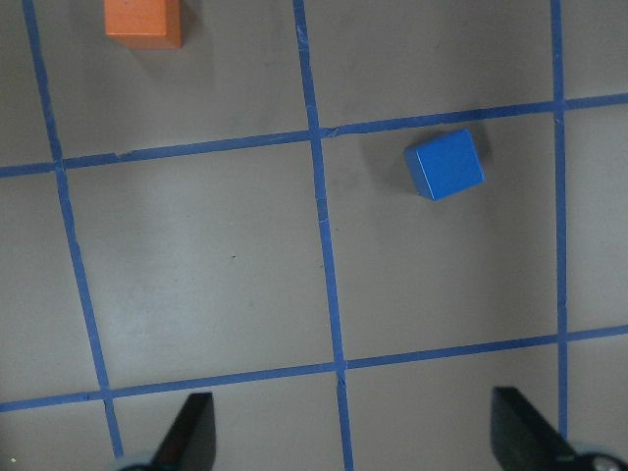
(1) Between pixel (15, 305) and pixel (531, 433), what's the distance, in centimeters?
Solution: 49.4
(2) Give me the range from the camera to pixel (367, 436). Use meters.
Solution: 0.497
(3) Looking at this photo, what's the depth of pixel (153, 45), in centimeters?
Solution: 40.1
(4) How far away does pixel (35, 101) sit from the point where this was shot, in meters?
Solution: 0.423
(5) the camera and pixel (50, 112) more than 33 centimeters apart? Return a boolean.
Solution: True
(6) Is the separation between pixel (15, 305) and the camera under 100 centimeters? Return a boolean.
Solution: True
